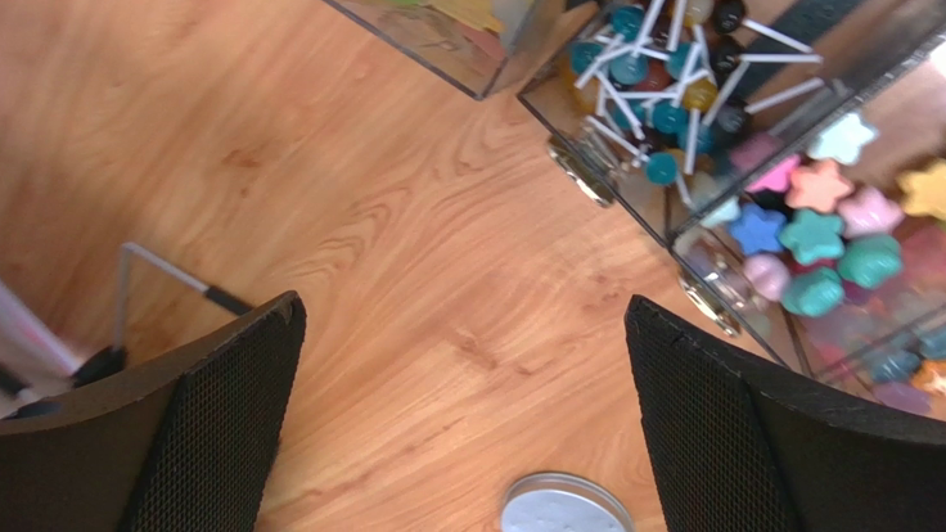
<question>sideways move needed to align with the round silvery lid at (555, 503)? Roughly is fine.</question>
<answer>Something like 0.06 meters right.</answer>
